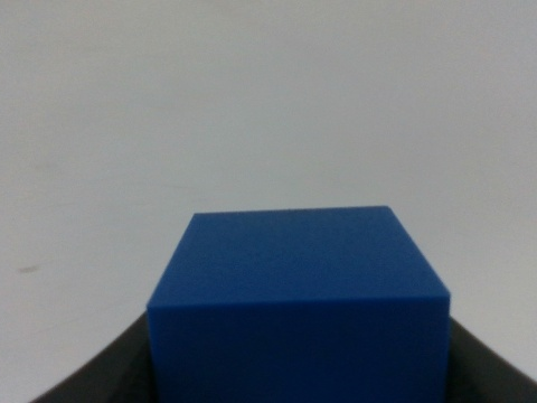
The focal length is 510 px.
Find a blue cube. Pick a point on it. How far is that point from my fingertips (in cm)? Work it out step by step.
Where the fingertips would meet: pixel (296, 335), depth ≈ 11.9 cm
Blue cube: pixel (297, 302), depth ≈ 9.1 cm
Ahead = object depth - fingertip depth = 9.1 - 11.9 = -2.8 cm
Right of the fingertips ≈ -0.2 cm
Down from the fingertips ≈ -1.3 cm
Total distance = sqrt(ahead^2 + right^2 + down^2) = sqrt((-2.8)^2 + (-0.2)^2 + (-1.3)^2) = 3.1 cm
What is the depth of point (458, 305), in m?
0.289
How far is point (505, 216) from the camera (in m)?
0.292
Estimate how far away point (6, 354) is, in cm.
29.1
